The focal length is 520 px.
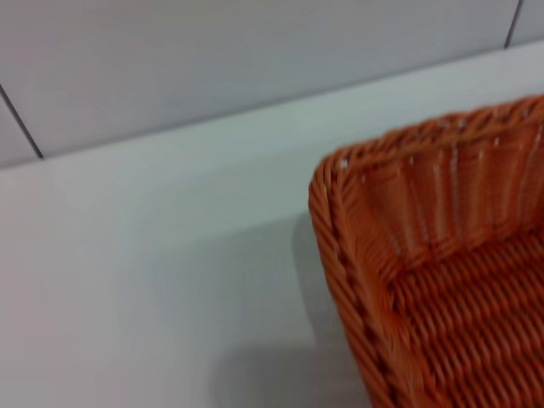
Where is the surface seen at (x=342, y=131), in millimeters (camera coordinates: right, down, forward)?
(66, -65, 451)

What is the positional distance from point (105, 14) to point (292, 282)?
221 mm

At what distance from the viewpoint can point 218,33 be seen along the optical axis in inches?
15.18

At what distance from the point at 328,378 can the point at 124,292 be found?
15.4 centimetres

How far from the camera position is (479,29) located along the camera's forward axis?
18.95 inches

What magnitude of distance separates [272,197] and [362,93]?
147 mm

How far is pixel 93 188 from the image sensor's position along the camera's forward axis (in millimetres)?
431

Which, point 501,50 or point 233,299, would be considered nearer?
point 233,299

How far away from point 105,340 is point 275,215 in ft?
0.492

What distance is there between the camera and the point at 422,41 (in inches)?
18.49

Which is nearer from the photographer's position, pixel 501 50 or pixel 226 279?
pixel 226 279

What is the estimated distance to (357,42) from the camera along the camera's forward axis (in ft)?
1.455

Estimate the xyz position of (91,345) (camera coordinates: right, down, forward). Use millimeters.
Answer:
(-116, 93, 347)

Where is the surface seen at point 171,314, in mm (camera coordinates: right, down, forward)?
(-65, 74, 356)

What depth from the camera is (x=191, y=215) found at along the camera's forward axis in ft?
1.329

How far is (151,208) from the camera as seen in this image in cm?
41.3

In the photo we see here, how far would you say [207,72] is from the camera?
0.412m

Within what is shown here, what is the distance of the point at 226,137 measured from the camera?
1.493 ft

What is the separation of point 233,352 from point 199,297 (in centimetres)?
4.8

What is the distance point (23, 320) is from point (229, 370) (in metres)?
0.151
